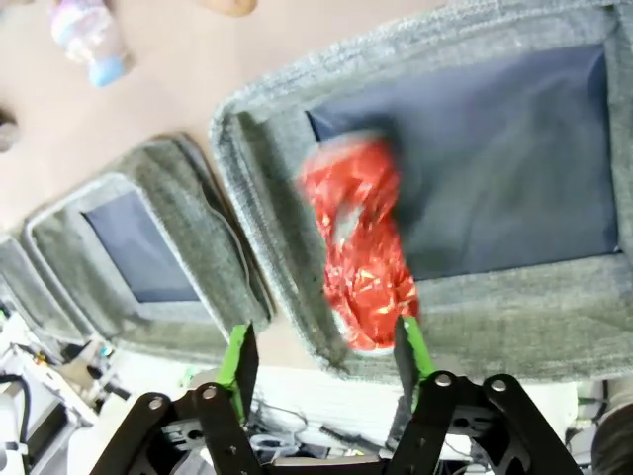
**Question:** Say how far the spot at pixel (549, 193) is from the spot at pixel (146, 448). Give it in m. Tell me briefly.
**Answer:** About 0.261 metres apart.

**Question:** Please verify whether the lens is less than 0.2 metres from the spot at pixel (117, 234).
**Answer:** No.

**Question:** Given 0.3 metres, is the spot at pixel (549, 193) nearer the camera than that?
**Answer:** Yes.

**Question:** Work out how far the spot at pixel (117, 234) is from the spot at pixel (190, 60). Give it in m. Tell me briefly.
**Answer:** About 0.257 metres.

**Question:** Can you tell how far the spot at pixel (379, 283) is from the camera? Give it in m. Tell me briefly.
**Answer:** 0.237 metres, roughly.

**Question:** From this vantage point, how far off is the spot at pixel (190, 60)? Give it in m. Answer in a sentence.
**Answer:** Its depth is about 0.260 metres.

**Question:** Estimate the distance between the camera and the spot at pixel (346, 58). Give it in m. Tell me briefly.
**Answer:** 0.161 metres, roughly.

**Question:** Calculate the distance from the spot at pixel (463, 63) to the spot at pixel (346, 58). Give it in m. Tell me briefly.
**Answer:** Roughly 0.080 metres.

